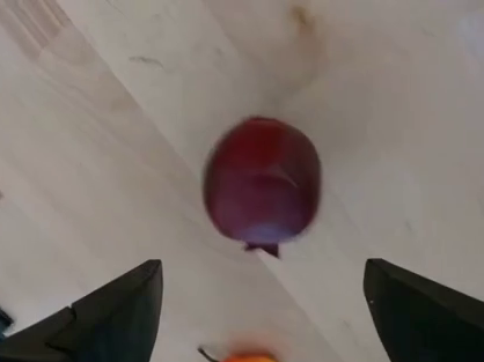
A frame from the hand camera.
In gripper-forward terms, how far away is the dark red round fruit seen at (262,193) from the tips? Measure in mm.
About 25 mm along the axis.
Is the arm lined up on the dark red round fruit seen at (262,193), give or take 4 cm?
Yes
